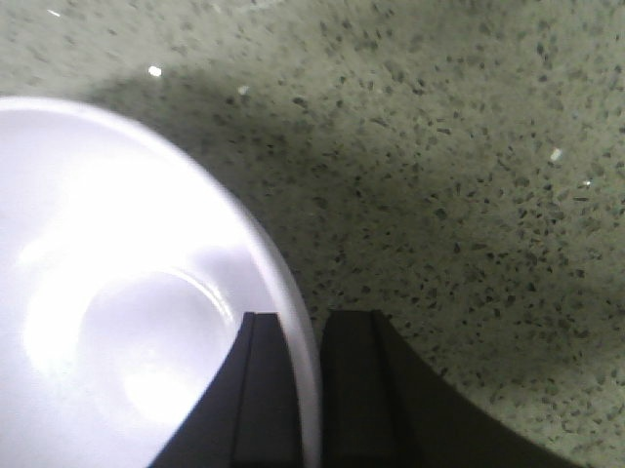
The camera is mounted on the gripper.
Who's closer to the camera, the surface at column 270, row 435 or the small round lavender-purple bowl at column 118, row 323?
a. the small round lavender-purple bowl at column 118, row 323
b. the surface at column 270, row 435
b
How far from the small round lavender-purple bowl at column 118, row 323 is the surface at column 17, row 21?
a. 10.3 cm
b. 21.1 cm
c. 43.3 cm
a
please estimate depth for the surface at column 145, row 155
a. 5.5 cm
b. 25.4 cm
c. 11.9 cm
c
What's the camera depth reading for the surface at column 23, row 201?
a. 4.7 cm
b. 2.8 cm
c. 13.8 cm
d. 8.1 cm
c
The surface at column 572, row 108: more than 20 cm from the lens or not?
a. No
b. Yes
a
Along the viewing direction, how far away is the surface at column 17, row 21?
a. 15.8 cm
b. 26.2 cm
a
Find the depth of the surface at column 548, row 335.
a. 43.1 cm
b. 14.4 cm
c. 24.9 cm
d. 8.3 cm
b
